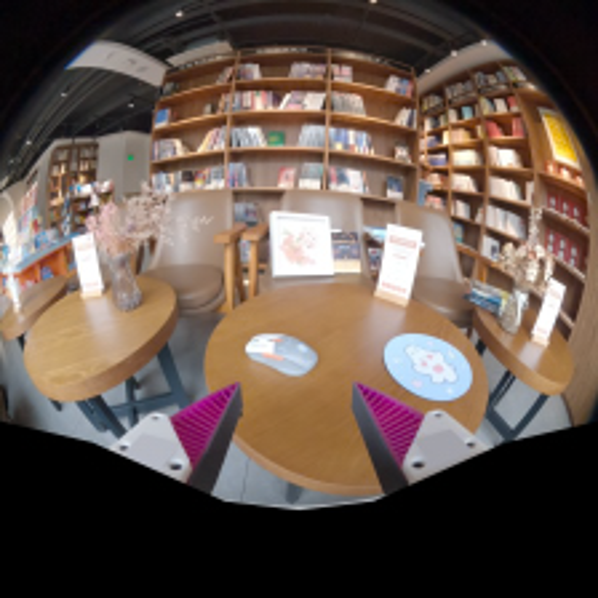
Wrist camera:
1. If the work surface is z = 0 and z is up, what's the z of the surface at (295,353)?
It's 1.2 inches up.
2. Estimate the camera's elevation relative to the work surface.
The camera is at 11.0 inches.
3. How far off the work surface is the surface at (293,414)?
It's 0.0 inches up.
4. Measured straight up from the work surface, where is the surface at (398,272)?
It's 3.4 inches up.
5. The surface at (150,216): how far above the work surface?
Its height is 9.2 inches.
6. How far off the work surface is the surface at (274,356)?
It's 1.0 inches up.
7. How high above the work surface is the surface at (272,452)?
It's 0.0 inches up.
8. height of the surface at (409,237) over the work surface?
Its height is 7.6 inches.
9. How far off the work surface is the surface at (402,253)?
It's 5.7 inches up.
